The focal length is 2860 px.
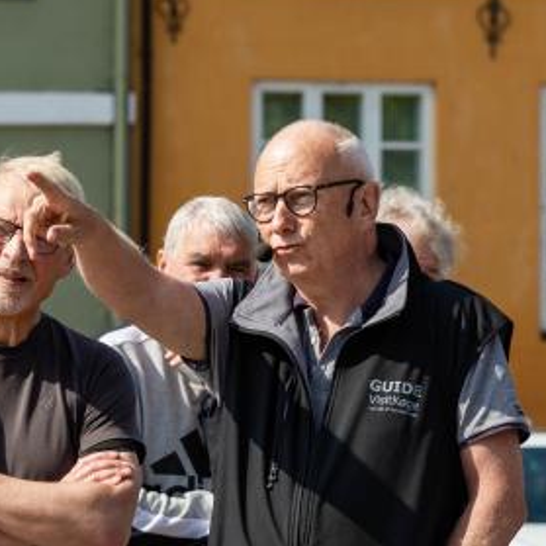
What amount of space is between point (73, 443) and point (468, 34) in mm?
19778

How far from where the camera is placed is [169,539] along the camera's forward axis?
20.9ft

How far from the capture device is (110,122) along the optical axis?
24379 mm

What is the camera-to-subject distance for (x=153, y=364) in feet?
21.1

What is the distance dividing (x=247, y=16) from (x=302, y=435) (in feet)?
64.6

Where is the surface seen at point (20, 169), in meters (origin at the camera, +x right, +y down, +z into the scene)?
(-0.47, -0.19, 5.32)

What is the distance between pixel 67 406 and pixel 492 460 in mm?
847

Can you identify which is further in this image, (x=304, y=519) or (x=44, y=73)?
(x=44, y=73)

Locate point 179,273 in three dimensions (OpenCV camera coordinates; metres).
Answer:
(-0.21, 0.00, 6.51)

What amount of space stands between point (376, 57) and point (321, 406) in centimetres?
1977

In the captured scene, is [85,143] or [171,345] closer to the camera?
[171,345]

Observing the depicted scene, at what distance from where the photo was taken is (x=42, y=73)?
24387mm

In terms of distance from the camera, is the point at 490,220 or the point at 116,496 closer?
the point at 116,496

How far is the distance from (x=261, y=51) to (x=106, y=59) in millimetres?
1375

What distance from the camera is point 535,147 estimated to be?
992 inches

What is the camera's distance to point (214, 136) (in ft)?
81.2

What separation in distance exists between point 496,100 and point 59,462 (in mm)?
19840

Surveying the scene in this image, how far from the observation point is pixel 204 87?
24762 millimetres

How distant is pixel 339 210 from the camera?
533 centimetres

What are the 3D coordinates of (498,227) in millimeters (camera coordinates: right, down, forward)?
(1979, -395, 25174)

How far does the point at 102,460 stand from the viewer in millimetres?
5470
